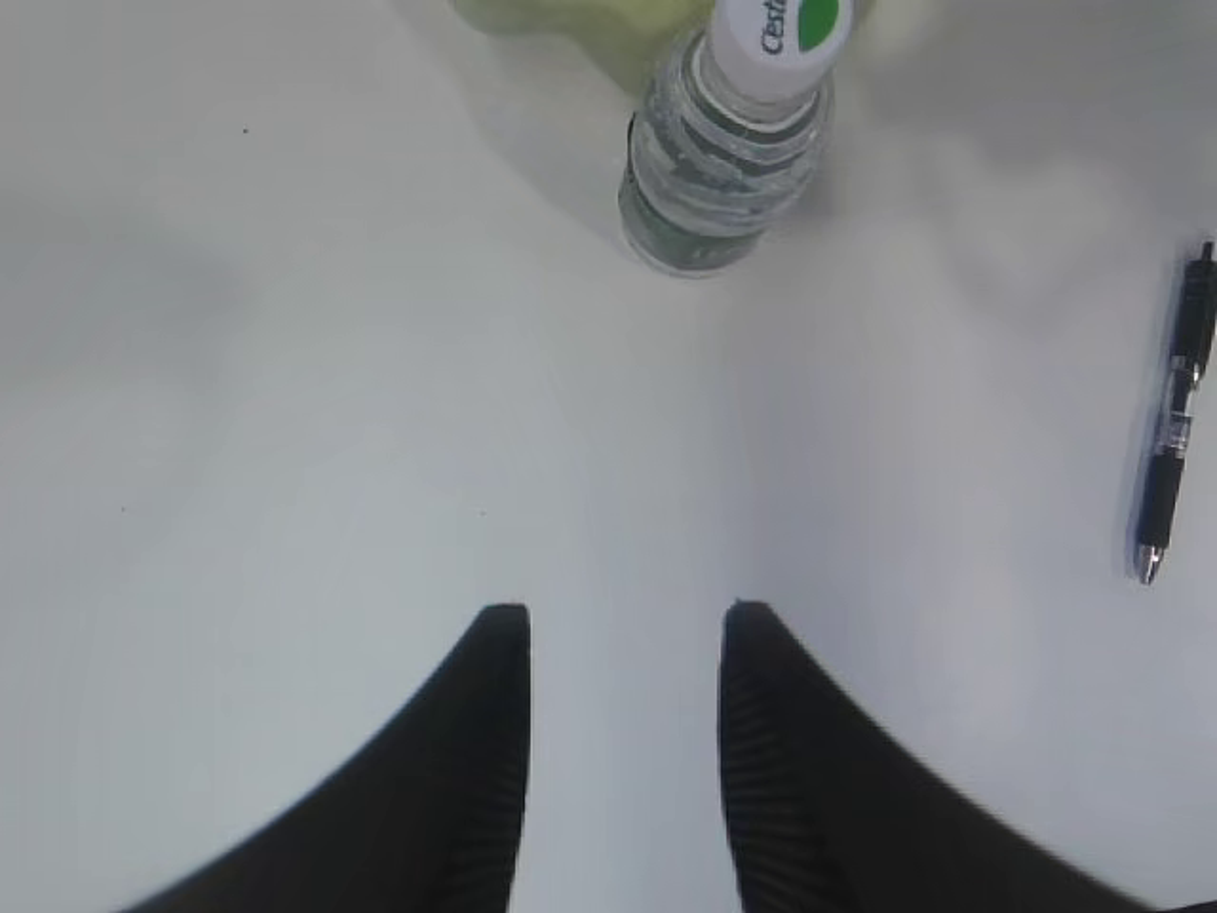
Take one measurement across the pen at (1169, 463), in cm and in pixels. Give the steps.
Actual size ≈ 14.8 cm
Endpoints: (1147, 583), (1210, 243)
Size in pixels = √((1210 − 1147)² + (583 − 243)²) = 346 px
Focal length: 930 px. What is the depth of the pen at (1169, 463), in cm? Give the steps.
Distance from the camera = focal length × actual size / size in pixels = 930 × 14.8 / 346 = 39.8 cm
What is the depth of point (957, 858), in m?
0.067
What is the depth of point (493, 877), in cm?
9.3
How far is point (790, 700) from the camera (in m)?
0.092
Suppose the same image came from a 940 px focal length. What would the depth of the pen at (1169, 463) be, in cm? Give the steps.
Distance from the camera = focal length × actual size / size in pixels = 940 × 14.8 / 346 = 40.2 cm
